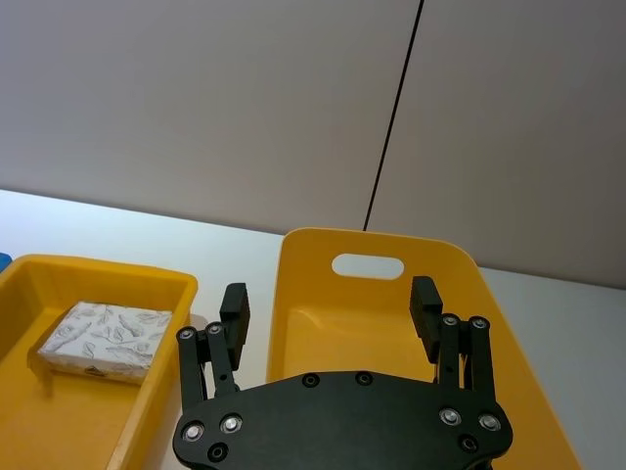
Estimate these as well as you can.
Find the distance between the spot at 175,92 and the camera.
42.9 cm
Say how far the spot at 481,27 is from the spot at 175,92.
32.1 cm
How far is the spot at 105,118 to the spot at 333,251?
32.0 cm
